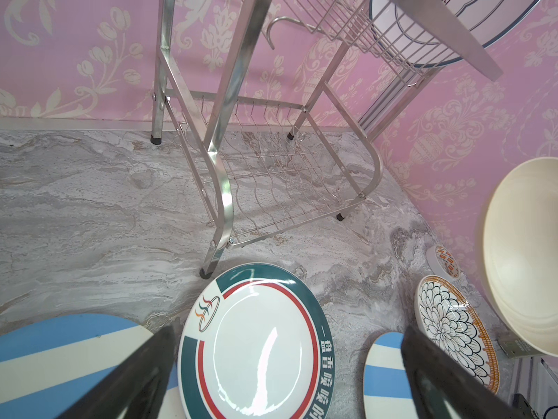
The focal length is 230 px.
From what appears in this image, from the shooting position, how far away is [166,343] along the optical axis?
0.090 m

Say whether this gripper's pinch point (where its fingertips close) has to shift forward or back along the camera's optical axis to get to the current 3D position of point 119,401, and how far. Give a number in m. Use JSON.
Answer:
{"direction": "back", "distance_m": 0.029}

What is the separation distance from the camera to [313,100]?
0.512 metres

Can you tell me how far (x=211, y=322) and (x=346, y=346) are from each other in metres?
0.214

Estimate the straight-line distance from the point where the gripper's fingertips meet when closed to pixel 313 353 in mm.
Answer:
272

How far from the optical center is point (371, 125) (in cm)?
82.9

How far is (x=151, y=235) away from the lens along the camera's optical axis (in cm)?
32.0

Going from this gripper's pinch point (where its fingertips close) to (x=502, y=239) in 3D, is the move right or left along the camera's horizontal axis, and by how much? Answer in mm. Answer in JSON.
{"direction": "right", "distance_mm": 244}

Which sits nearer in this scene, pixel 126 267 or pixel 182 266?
pixel 126 267

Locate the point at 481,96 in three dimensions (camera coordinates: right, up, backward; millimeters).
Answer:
(539, 281, -598)

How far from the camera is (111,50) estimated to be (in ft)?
1.068

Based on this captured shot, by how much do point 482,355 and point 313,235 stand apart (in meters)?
0.415

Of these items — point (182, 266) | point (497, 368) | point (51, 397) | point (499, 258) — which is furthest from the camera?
point (497, 368)

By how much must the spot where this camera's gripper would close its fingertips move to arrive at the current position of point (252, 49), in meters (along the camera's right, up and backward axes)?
(-0.022, 0.157, -0.074)

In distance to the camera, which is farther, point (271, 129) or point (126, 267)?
point (271, 129)

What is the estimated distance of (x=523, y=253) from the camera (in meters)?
0.259

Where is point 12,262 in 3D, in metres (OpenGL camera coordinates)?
(-0.267, -0.050, -0.247)

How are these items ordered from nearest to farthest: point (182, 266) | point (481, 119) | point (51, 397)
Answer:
point (51, 397) < point (182, 266) < point (481, 119)

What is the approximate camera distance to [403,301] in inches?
18.69

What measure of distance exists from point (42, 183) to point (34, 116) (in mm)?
124

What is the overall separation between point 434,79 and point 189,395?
0.875m

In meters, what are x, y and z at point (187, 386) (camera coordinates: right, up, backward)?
(-0.091, -0.165, -0.242)

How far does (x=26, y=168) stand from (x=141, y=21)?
0.224 m

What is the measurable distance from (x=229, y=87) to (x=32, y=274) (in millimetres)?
267

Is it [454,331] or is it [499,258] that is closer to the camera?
[499,258]

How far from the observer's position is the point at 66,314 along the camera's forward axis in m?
0.245

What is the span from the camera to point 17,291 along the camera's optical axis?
238mm
